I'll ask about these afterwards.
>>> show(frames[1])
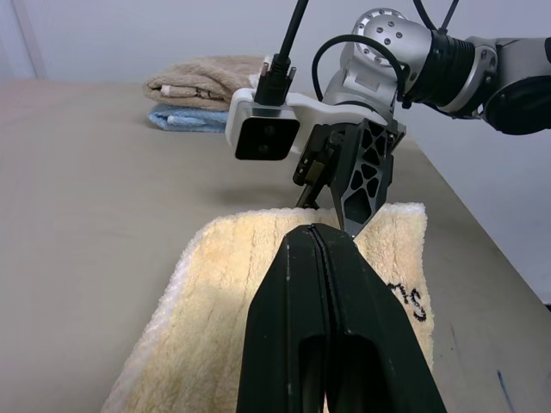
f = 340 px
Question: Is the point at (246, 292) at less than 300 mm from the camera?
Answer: Yep

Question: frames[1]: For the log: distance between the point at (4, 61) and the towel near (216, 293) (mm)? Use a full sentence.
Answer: distance from the point at (4, 61) to the towel near (216, 293) is roughly 952 mm

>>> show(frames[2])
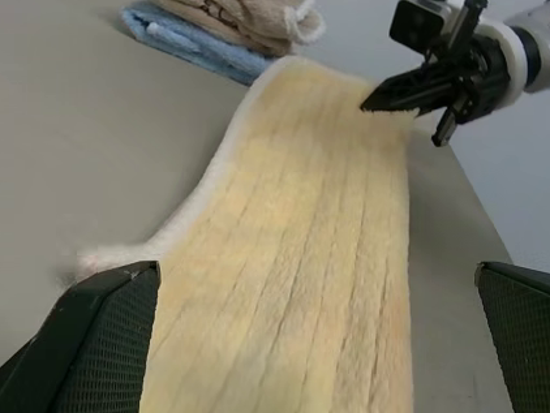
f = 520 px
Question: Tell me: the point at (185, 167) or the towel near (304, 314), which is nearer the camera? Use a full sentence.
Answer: Between the point at (185, 167) and the towel near (304, 314), the lens is nearest to the towel near (304, 314).

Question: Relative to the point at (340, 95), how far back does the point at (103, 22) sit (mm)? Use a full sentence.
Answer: Subtracting the depth of the point at (340, 95) from that of the point at (103, 22) gives 110 mm.

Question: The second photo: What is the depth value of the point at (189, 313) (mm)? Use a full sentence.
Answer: As far as I can tell, the point at (189, 313) is 187 mm from the camera.

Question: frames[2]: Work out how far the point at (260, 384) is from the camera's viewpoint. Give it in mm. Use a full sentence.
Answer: The z-distance from the camera to the point at (260, 384) is 172 mm.

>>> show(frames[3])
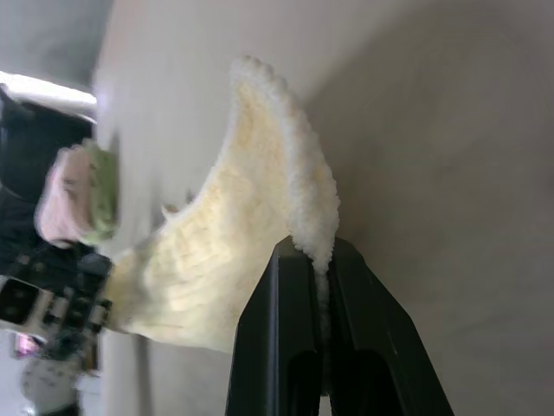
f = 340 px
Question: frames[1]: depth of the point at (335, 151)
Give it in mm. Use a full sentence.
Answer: Seen from the camera, the point at (335, 151) lies at a depth of 220 mm.

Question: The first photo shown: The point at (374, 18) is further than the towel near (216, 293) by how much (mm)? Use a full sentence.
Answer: The additional distance from the camera to the point at (374, 18), beyond the towel near (216, 293), is 105 mm.

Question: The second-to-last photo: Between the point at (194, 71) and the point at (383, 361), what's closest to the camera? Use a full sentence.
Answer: Of the point at (194, 71) and the point at (383, 361), nearest the camera position is the point at (383, 361).

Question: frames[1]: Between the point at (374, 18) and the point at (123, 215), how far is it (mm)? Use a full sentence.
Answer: The point at (123, 215) and the point at (374, 18) are 275 mm apart.

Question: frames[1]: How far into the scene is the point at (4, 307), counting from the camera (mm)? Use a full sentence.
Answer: The point at (4, 307) is at a depth of 202 mm.

